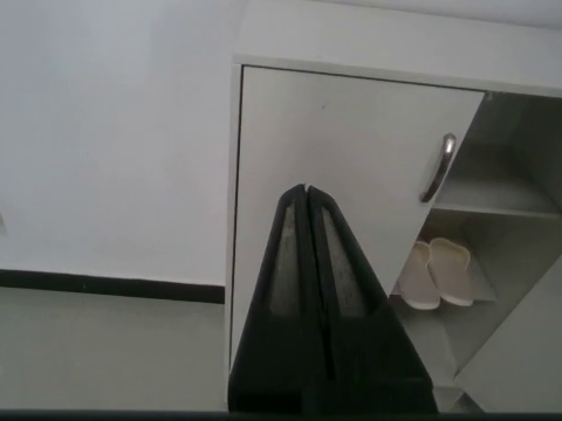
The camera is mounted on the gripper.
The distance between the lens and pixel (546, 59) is 43.5 centimeters.
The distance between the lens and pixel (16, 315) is 90.3 centimeters.
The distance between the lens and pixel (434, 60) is 38.3 centimeters.
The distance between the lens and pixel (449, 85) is 35.9 centimeters.
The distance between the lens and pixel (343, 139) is 39.0 centimeters.
